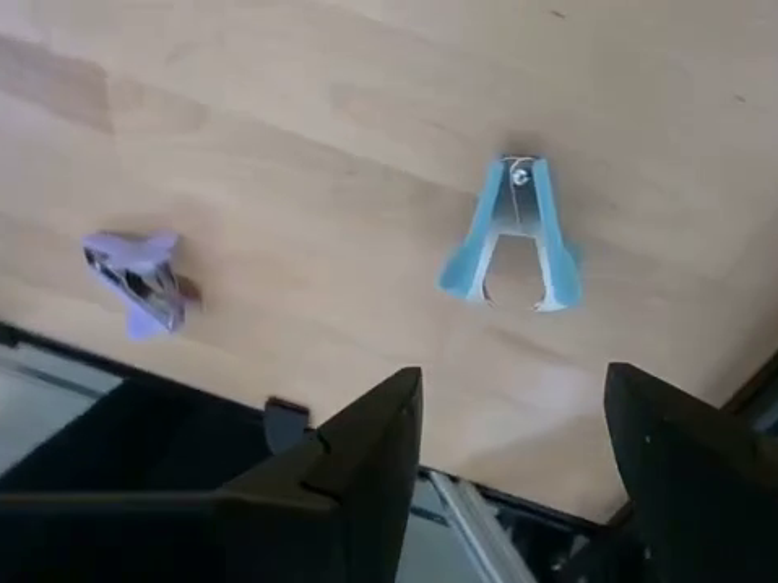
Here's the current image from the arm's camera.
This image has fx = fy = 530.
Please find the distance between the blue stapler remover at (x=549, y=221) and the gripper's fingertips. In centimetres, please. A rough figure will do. 8
